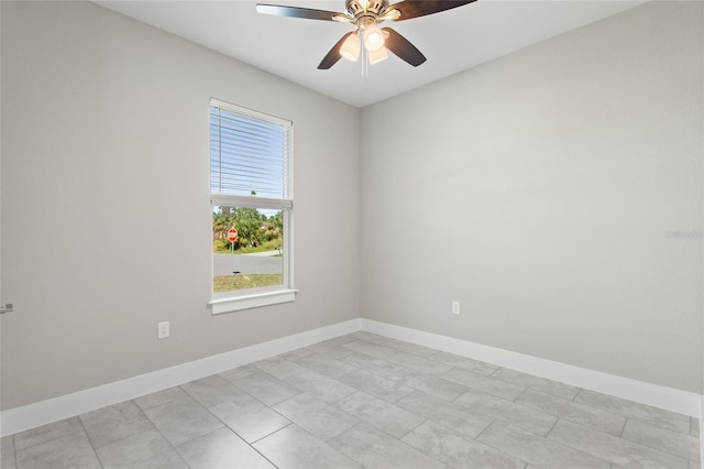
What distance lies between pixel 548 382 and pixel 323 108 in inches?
133

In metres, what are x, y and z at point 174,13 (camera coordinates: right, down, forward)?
(-1.26, -1.57, 2.48)

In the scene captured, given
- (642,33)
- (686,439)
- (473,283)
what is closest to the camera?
(686,439)

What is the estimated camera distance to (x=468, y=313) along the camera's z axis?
3.35 meters

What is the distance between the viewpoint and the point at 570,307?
2.73 meters

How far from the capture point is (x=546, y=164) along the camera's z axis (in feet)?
9.36

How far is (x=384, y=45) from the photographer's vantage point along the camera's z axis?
2322 millimetres

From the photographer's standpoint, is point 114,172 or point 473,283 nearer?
point 114,172

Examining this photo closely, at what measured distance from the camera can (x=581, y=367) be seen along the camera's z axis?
2.67m

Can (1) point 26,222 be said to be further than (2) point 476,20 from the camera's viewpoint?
No

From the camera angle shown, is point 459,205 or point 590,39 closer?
point 590,39

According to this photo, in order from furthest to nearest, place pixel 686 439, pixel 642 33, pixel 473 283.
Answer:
pixel 473 283 > pixel 642 33 > pixel 686 439

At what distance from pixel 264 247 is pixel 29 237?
1731 mm

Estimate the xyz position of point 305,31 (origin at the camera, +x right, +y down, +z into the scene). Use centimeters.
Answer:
(-36, -155, 267)

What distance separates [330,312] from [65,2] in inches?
132

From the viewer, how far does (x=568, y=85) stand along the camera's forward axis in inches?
108

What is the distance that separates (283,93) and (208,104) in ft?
2.70

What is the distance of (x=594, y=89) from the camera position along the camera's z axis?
2.62 meters

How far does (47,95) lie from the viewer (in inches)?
86.0

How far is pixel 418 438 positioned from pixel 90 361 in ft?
7.16

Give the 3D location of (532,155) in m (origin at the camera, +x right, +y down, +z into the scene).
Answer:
(1.52, -0.66, 2.93)

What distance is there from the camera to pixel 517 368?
2996mm

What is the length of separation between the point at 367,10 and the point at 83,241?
2.33m
